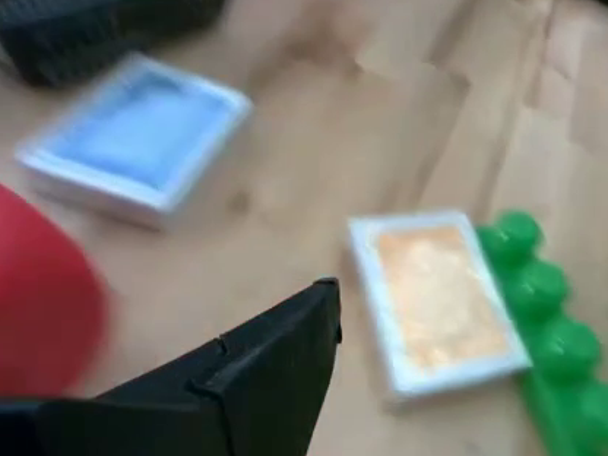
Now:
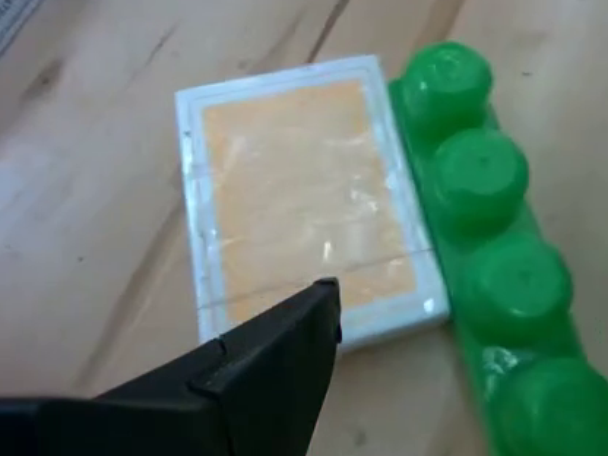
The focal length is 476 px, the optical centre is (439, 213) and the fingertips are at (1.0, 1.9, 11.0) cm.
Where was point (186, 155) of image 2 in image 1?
[366, 262]
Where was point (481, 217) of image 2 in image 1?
[547, 304]
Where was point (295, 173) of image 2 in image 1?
[431, 278]
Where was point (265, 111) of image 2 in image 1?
[408, 240]
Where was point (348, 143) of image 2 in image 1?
[458, 263]
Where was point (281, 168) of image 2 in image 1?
[423, 275]
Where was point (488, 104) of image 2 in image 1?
[541, 246]
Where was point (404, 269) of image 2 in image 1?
[500, 338]
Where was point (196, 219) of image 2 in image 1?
[380, 301]
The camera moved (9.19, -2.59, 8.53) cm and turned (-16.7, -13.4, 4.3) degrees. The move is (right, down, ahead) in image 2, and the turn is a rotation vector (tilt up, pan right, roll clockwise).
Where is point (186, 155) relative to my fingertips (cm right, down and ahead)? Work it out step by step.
Same point in image 1: (366, 262)
Lens distortion: small
Without the rotation = (366, 262) rotated by (16.7, 13.4, -4.3) degrees = (477, 123)
Shift in x = 477 − 186 = 291 px
Pixels from centre = 477 − 439 = 38 px
Depth = (focal length × move right − pixels from centre × move ahead) ÷ shift = (476 × 9.19 − 38 × 8.53) ÷ 291 = (4374.44 − 324.14) ÷ 291 = 4050.3 ÷ 291 = 13.9 cm
Right of the camera = (x − centre x) × depth ÷ focal length = (186 − 439) × 13.9 ÷ 476 = -7.4 cm
Down from the camera = (y − centre y) × depth ÷ focal length = (155 − 213) × 13.9 ÷ 476 = -1.7 cm
From the fingertips = (right, down, depth) − fingertips = (-7.4, -1.7, 13.9) − (1.0, 1.9, 11.0) = (-8.4, -3.6, 2.9) cm
Between the fingers? no
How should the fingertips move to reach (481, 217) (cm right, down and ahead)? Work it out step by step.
Same point in image 1: (547, 304)
Lens distortion: small
Without the rotation = (547, 304) rotated by (16.7, 13.4, -4.3) degrees = (674, 152)
Shift in x = 674 − 481 = 193 px
Pixels from centre = 674 − 439 = 235 px
Depth = (focal length × move right − pixels from centre × move ahead) ÷ shift = (476 × 9.19 − 235 × 8.53) ÷ 193 = (4374.44 − 2004.55) ÷ 193 = 2369.89 ÷ 193 = 12.3 cm
Right of the camera = (x − centre x) × depth ÷ focal length = (481 − 439) × 12.3 ÷ 476 = 1.1 cm
Down from the camera = (y − centre y) × depth ÷ focal length = (217 − 213) × 12.3 ÷ 476 = 0.1 cm
From the fingertips = (right, down, depth) − fingertips = (1.1, 0.1, 12.3) − (1.0, 1.9, 11.0) = (0.1, -1.8, 1.3) cm
Between the fingers? no
